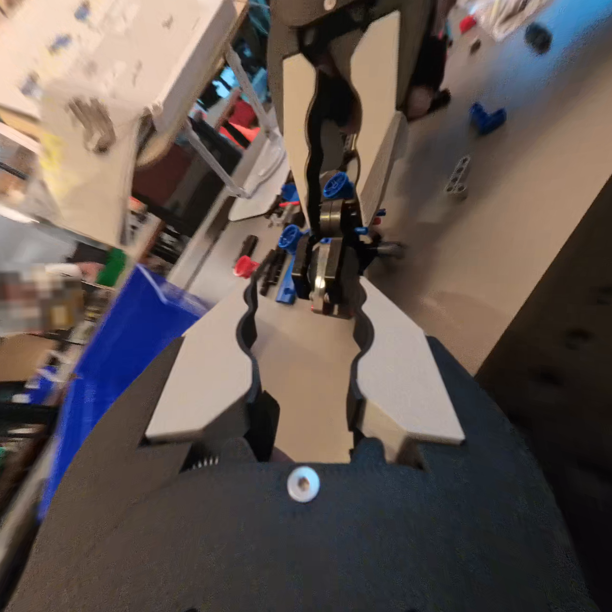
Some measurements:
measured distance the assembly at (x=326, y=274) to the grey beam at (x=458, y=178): 12.9 cm
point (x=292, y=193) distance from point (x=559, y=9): 27.6 cm
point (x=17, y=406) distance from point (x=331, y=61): 104.5 cm
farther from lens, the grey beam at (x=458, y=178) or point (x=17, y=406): point (x=17, y=406)
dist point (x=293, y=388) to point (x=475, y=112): 26.4 cm
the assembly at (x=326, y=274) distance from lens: 15.6 cm
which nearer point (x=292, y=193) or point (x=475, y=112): point (x=475, y=112)
